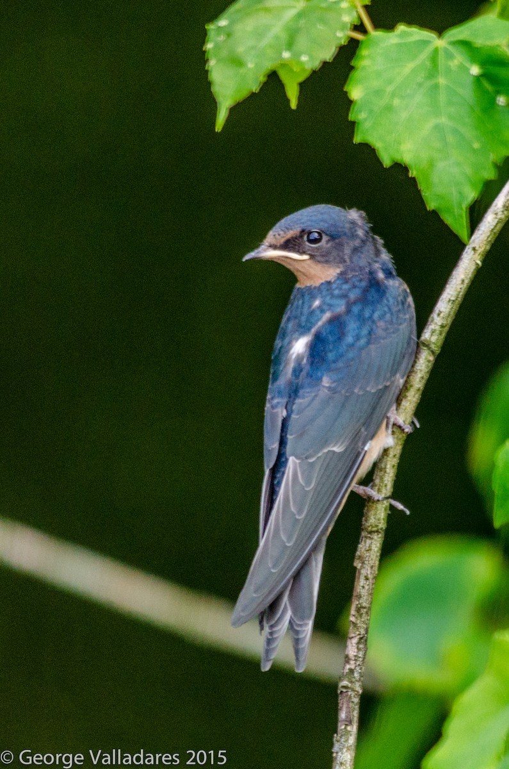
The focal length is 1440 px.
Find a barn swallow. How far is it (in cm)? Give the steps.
Location: (324, 405)
Endpoints: (266, 666), (355, 213)
Apparent size = √((355 − 266)² + (666 − 213)²) = 462 px
Real size ≈ 12.8 cm
Distance = focal length × real size ÷ apparent size = 1440 × 12.8 ÷ 462 = 39.9 cm
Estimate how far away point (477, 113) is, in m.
0.306
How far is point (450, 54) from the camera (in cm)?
31.1
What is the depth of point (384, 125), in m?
0.305
